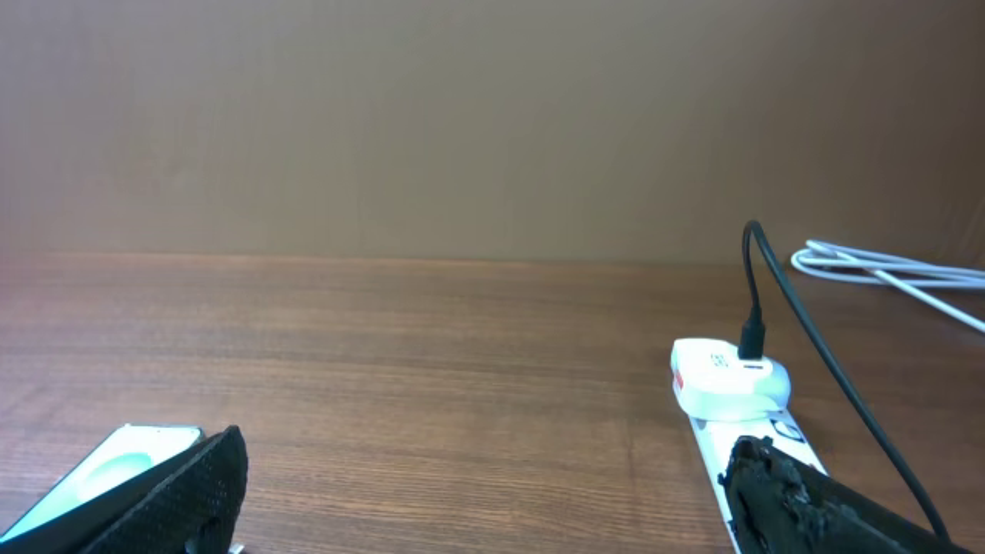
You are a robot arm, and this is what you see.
Query: If the phone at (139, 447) is nudged a bit to the left in the camera view, does the horizontal gap between it and the white plug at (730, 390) shrink?
Result: no
Query: Which direction in the picture, right or left, would the white plug travel if it were pushed directly toward the gripper?
Result: left
Query: Before grasping, the arm should get the phone into the image centre. Should the camera yaw right or left?
Result: left
